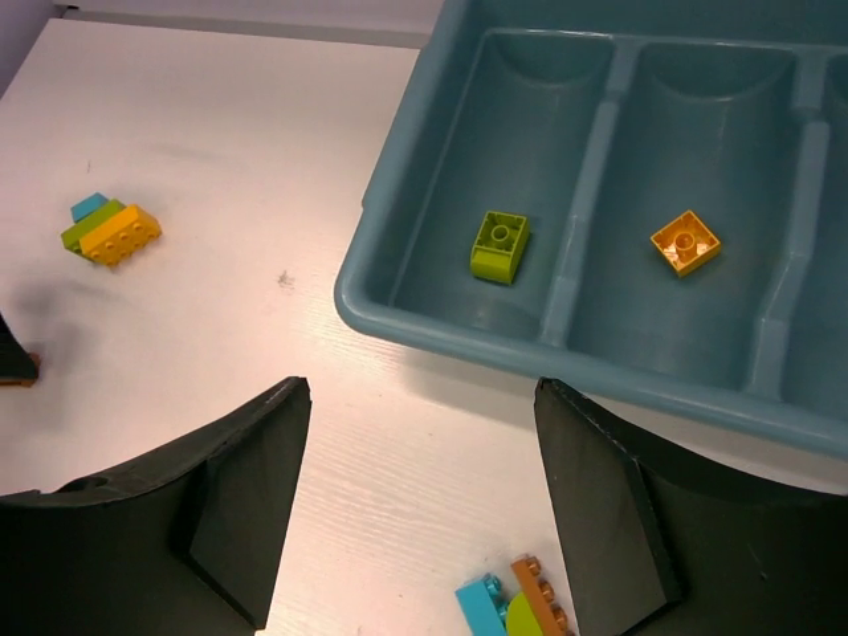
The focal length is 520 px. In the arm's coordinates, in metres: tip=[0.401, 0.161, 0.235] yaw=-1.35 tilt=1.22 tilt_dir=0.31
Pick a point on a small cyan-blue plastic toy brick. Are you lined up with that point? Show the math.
Small cyan-blue plastic toy brick: at (481, 602)
Where the gripper would land if lowered vertically: (498, 460)
Error right in the picture ≈ -0.012 m
Error up in the picture ≈ -0.084 m
Picture right, in the arm's axes = (cos(yaw), sin(yaw)) = (cos(-1.35), sin(-1.35)) = (0.219, -0.976)
Picture up, in the arm's axes = (-sin(yaw), cos(yaw)) = (0.976, 0.219)
Move = error right * picture right + error up * picture up = -0.012 * (0.219, -0.976) + (-0.084) * (0.976, 0.219) = (-0.085, -0.007) m
New position = tip + move = (0.401, 0.161) + (-0.085, -0.007) = (0.316, 0.154) m
Distance to move = sqrt((-0.085)^2 + (-0.007)^2) = 0.085 m
Lined up (within 0.02 m)? 0.085 >= 0.02, so no
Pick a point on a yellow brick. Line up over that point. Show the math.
Yellow brick: at (122, 235)
Where the gripper would land if lowered vertically: (498, 460)
Error right in the picture ≈ -0.332 m
Error up in the picture ≈ 0.203 m
Picture right, in the arm's axes = (cos(yaw), sin(yaw)) = (cos(-1.35), sin(-1.35)) = (0.219, -0.976)
Picture up, in the arm's axes = (-sin(yaw), cos(yaw)) = (0.976, 0.219)
Move = error right * picture right + error up * picture up = -0.332 * (0.219, -0.976) + 0.203 * (0.976, 0.219) = (0.125, 0.368) m
New position = tip + move = (0.401, 0.161) + (0.125, 0.368) = (0.526, 0.529) m
Distance to move = sqrt(0.125^2 + 0.368^2) = 0.389 m
Lined up before moving (within 0.02 m)? 0.389 >= 0.02, so no
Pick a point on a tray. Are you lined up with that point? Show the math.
Tray: at (596, 119)
Where the gripper would land if lowered vertically: (498, 460)
Error right in the picture ≈ 0.083 m
Error up in the picture ≈ 0.210 m
Picture right, in the arm's axes = (cos(yaw), sin(yaw)) = (cos(-1.35), sin(-1.35)) = (0.219, -0.976)
Picture up, in the arm's axes = (-sin(yaw), cos(yaw)) = (0.976, 0.219)
Move = error right * picture right + error up * picture up = 0.083 * (0.219, -0.976) + 0.210 * (0.976, 0.219) = (0.223, -0.035) m
New position = tip + move = (0.401, 0.161) + (0.223, -0.035) = (0.624, 0.126) m
Distance to move = sqrt(0.223^2 + (-0.035)^2) = 0.226 m
Lined up (within 0.02 m)? 0.226 >= 0.02, so no
